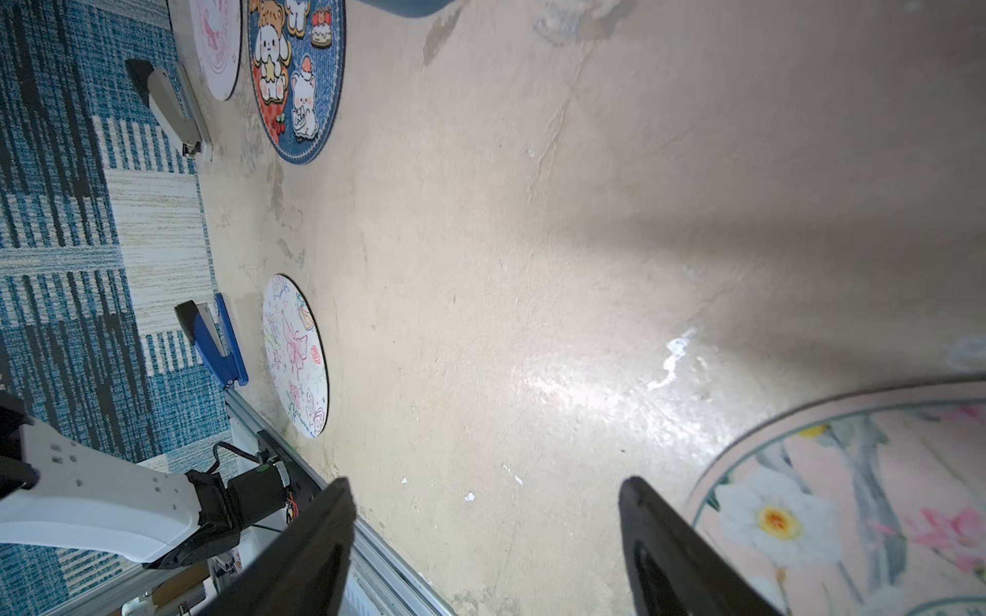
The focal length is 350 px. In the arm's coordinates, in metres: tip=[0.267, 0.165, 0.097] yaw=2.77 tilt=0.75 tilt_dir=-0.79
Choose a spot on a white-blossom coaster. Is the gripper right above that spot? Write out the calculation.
White-blossom coaster: at (296, 358)
Spot straight below the gripper: (609, 397)
Error right in the picture ~ -0.368 m
Error up in the picture ~ -0.065 m (measured parallel to the ground, though from here the point appears above the landing spot)
Picture right, in the arm's axes = (cos(yaw), sin(yaw)) = (cos(2.77), sin(2.77)) = (-0.932, 0.363)
Picture up, in the arm's axes = (-sin(yaw), cos(yaw)) = (-0.363, -0.932)
Move = error right * picture right + error up * picture up = -0.368 * (-0.932, 0.363) + (-0.065) * (-0.363, -0.932) = (0.367, -0.073) m
New position = tip + move = (0.267, 0.165) + (0.367, -0.073) = (0.634, 0.092) m
Distance to move = sqrt(0.367**2 + (-0.073)**2) = 0.374 m
Lined up (within 0.02 m)? 0.374 >= 0.02, so no
